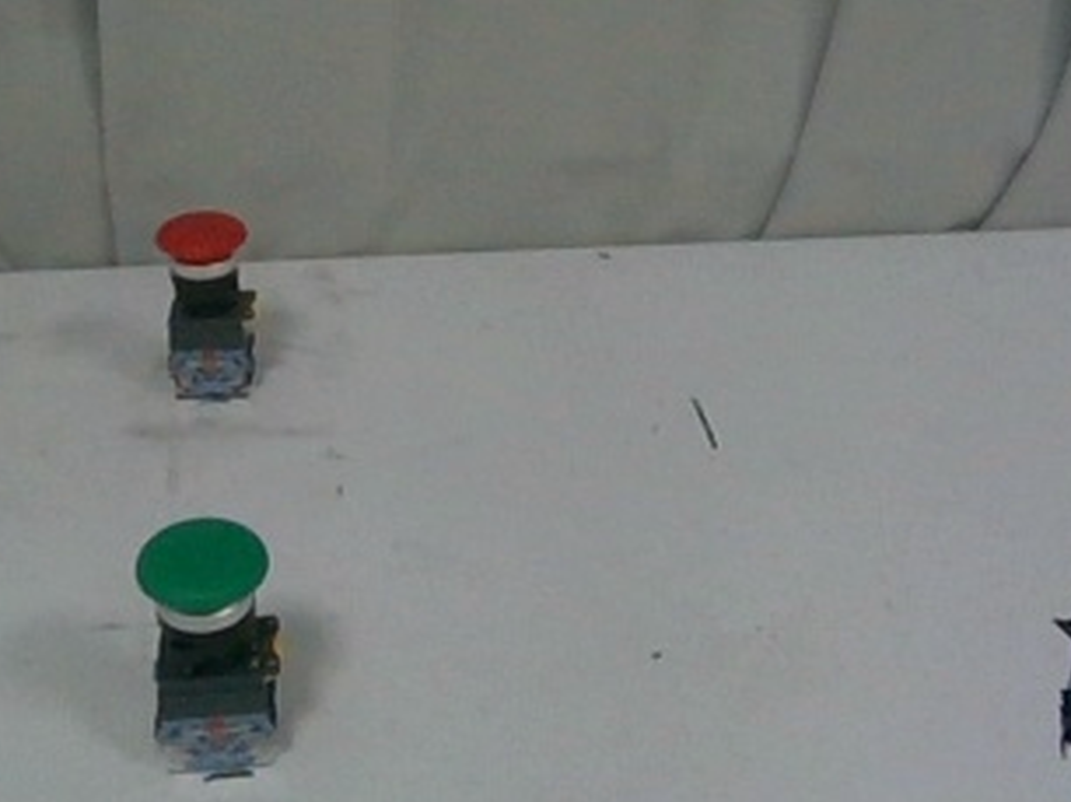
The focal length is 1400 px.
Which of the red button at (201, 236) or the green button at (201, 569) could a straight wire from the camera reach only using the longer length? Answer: the red button
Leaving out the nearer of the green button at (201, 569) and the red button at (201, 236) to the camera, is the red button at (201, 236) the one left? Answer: yes
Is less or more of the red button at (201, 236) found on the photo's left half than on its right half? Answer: more
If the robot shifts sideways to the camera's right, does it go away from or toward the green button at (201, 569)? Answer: away from
